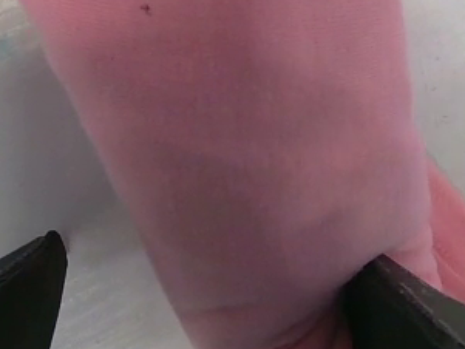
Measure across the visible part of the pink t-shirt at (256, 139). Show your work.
Real size ≈ 7.2 cm
Endpoints: (127, 204), (405, 65)
Size in the image = √((405 − 127)² + (204 − 65)²) = 311 px
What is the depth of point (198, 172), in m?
0.128
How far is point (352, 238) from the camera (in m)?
0.142
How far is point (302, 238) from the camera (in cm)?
13.6
